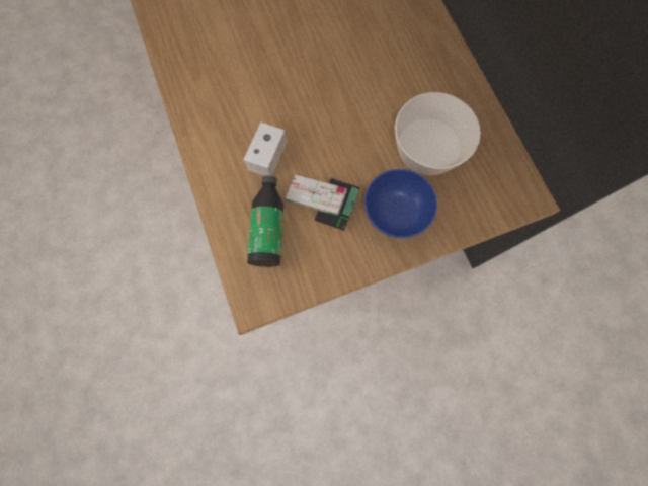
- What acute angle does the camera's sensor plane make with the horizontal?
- 15 deg.
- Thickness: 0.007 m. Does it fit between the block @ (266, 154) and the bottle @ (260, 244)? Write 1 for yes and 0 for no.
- 1
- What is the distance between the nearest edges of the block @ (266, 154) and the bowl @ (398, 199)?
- 0.192 m.
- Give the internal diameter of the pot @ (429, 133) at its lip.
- 0.157 m.
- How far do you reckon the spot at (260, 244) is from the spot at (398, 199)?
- 0.288 m.
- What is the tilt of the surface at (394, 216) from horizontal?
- 0 deg.
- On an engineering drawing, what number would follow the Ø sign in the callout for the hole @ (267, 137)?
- 0.016 m.
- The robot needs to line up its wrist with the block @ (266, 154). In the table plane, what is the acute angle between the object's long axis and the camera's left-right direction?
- 70 deg.
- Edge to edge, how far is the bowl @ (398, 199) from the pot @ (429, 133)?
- 0.013 m.
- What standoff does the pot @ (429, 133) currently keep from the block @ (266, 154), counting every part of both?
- 0.215 m.
